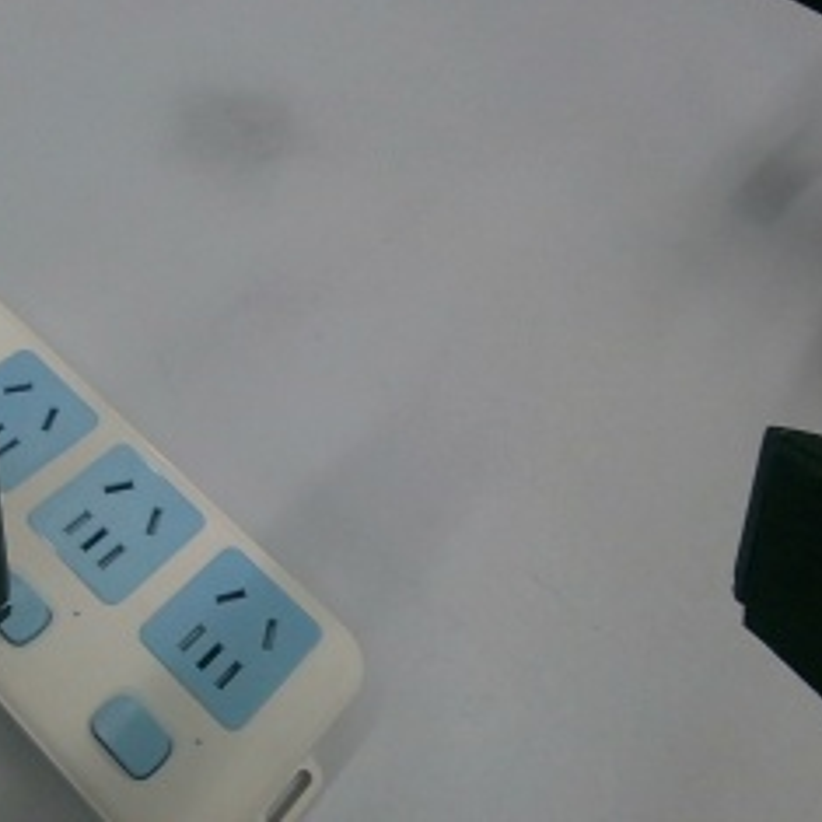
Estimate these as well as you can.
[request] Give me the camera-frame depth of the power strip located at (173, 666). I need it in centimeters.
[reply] 18.1
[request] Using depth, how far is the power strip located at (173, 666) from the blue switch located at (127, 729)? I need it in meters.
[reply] 0.017
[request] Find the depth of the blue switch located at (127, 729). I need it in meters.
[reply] 0.171
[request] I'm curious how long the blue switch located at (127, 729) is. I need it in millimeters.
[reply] 19
